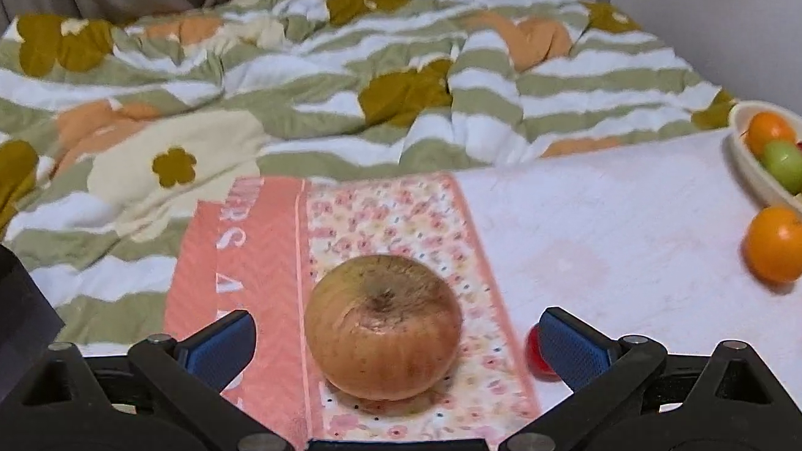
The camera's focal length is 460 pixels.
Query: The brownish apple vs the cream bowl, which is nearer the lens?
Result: It's the brownish apple.
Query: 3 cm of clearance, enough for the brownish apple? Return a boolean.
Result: False
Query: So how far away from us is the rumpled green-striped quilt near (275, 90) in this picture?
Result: 75.0 cm from the camera.
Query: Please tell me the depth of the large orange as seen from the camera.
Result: Maybe 23.5 cm.
